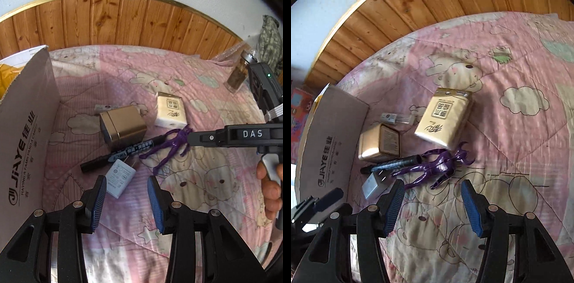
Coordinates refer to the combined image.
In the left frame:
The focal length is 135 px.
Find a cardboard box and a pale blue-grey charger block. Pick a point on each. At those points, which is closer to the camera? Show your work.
Cardboard box: pixel (16, 152), depth ≈ 10.0 cm
Pale blue-grey charger block: pixel (120, 178), depth ≈ 16.3 cm
Depths: 10.0 < 16.3
Closer to the camera: cardboard box
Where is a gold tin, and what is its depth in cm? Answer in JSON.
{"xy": [123, 128], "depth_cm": 16.8}
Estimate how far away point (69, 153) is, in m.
0.190
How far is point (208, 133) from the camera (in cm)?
14.3
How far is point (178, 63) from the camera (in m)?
0.385
